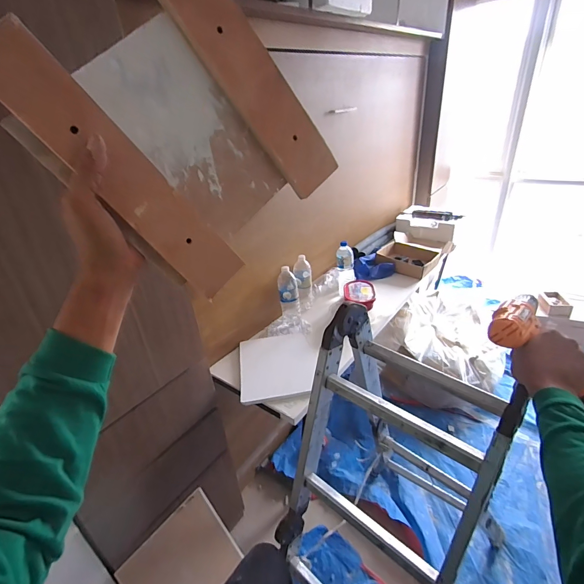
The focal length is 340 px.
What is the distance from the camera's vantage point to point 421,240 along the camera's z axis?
2.00 metres

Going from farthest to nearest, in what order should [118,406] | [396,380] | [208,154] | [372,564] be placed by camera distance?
[396,380] → [372,564] → [118,406] → [208,154]

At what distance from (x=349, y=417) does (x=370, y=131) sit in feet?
4.96

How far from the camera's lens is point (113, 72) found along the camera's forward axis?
13.89 inches

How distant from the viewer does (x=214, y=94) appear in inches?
15.67

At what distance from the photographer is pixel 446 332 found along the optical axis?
203.3 centimetres

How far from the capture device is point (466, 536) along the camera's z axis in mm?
594

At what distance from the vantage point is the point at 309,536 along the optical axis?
1.36m

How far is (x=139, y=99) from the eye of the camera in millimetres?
368

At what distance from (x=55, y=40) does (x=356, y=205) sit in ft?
4.87

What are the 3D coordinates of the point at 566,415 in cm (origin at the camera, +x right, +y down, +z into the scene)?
(33.2, 15.0, 42.1)

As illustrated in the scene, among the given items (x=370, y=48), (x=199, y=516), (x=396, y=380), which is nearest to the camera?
(x=199, y=516)

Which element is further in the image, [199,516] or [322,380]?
[199,516]

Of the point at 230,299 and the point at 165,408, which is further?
the point at 230,299

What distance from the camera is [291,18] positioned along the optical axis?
1.08 metres

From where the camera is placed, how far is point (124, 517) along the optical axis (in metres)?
0.97

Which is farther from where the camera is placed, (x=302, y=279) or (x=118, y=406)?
(x=302, y=279)

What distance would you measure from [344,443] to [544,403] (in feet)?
4.99

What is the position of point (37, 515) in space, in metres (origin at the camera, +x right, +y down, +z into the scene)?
(-0.228, 0.201, 0.306)

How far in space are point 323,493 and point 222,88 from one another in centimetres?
85.2

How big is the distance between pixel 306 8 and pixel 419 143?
140.4 centimetres

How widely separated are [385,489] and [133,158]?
1.68m

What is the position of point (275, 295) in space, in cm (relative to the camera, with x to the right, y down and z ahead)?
(-6.9, 1.4, 146.2)
